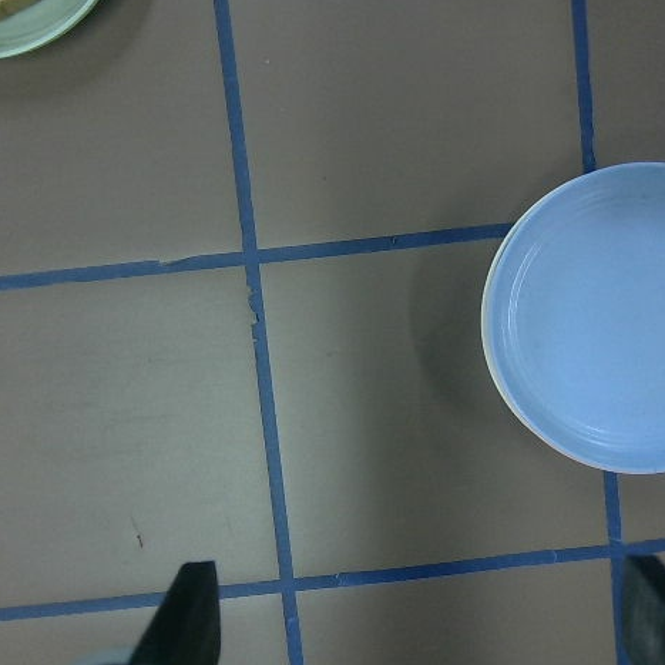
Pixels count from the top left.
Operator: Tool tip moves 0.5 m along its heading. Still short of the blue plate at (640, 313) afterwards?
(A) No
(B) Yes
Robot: A
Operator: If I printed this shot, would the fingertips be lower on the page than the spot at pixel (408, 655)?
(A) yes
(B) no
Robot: B
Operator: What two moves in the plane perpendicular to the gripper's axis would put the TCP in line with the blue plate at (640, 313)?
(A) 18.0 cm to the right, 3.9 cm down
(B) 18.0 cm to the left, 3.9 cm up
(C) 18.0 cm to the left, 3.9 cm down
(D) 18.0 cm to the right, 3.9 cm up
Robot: D
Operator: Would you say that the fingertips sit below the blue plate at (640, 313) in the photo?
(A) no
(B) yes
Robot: B
